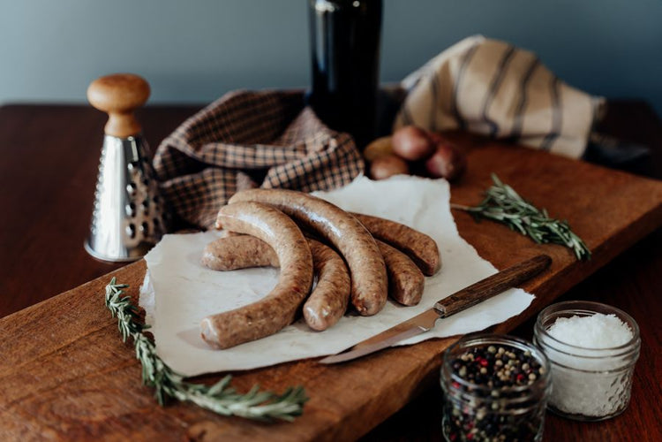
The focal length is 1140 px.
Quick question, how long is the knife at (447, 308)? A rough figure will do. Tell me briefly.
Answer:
That's around 21 cm.
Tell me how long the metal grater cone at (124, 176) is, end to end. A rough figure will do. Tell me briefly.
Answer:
Approximately 18 cm.
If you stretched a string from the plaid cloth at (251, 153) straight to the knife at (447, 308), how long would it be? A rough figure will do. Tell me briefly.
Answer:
Looks like 35 cm.
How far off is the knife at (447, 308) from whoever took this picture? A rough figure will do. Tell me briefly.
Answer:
Close to 94 cm.
